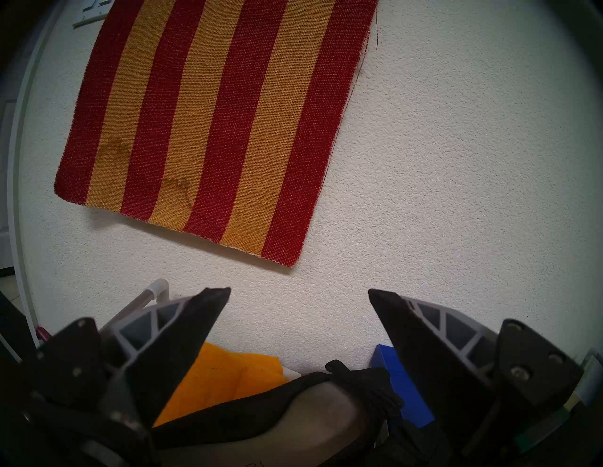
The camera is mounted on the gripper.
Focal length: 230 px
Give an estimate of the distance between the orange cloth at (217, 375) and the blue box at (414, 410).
roughly 23.8 cm
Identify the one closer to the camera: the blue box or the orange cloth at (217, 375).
the orange cloth
